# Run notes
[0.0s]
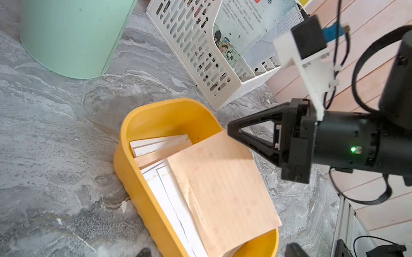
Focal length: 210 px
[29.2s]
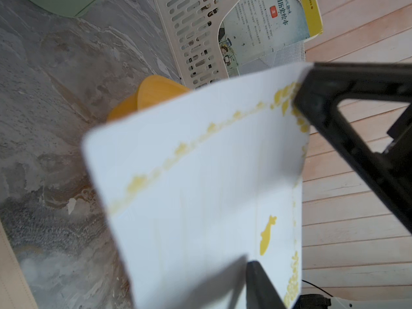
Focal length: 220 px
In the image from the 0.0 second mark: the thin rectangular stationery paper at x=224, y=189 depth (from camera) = 269 mm
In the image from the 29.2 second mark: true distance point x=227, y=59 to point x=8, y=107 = 319 mm
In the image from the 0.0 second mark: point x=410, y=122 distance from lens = 157 mm
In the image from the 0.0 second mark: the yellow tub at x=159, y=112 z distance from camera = 280 mm
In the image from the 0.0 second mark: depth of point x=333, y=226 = 534 mm
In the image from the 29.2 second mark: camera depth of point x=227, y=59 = 394 mm
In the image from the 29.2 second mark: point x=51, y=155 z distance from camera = 187 mm
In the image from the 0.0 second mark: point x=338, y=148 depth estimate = 193 mm
